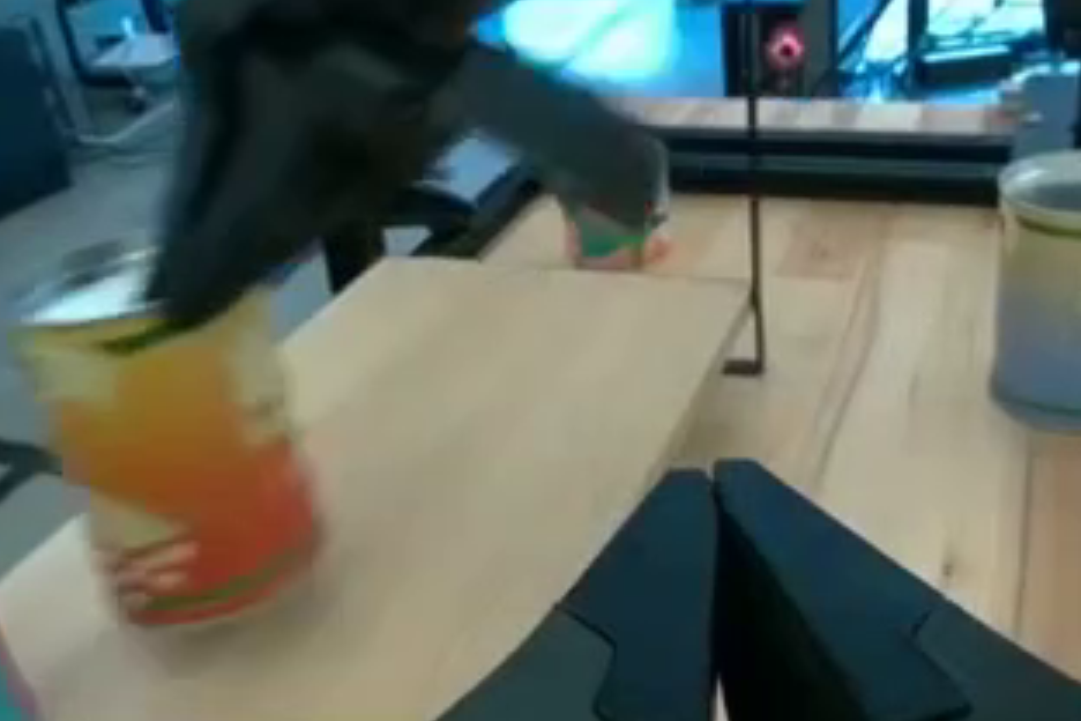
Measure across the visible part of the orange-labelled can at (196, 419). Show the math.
Actual span ≈ 6.7 cm
Endpoints: (63, 469), (284, 388)
Apparent span = √((284 - 63)² + (469 - 388)²) = 235 px
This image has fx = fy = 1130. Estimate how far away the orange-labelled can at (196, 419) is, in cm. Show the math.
Depth = focal length × actual span / apparent span = 1130 × 6.7 / 235 = 32.2 cm
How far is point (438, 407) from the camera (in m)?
0.458
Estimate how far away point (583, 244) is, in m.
0.634
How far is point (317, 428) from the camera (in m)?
0.453
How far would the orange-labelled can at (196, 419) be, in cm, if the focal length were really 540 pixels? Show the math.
Depth = focal length × actual span / apparent span = 540 × 6.7 / 235 = 15.4 cm
